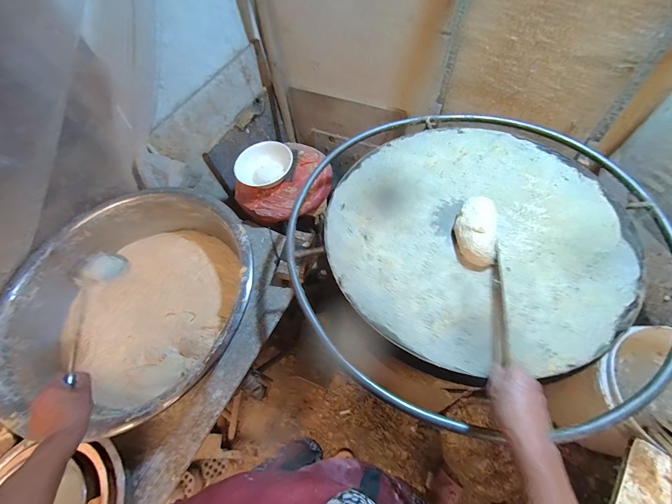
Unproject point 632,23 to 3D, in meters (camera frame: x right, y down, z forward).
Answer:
(0.671, -0.517, 0.660)

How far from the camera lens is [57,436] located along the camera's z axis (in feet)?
1.447

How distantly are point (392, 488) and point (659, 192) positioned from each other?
38.27 inches

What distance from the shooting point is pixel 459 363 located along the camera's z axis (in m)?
0.506

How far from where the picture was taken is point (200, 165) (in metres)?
1.070

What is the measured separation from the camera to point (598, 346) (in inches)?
19.58

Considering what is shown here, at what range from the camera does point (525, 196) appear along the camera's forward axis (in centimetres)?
66.7

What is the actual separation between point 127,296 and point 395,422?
1076mm

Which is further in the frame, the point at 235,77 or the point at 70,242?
the point at 235,77

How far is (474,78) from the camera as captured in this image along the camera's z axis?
891 millimetres

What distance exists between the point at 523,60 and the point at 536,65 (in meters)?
0.039

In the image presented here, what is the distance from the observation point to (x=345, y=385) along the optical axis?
129.4 cm

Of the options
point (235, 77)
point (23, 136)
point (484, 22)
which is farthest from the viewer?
point (235, 77)

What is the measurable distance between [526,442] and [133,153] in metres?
1.037

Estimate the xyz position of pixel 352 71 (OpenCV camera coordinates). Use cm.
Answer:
(6.3, -68.4, 111.9)

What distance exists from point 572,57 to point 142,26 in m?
1.093

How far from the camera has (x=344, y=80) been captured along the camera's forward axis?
1.151 meters

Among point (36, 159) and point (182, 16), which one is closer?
point (36, 159)

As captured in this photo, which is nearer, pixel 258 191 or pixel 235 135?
pixel 258 191

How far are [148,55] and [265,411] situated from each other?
1.312 meters

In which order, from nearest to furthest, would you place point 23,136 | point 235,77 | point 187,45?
point 23,136 < point 187,45 < point 235,77

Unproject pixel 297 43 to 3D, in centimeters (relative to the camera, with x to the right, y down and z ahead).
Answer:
(-13.6, -75.5, 107.7)

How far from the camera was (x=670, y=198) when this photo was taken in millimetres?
736
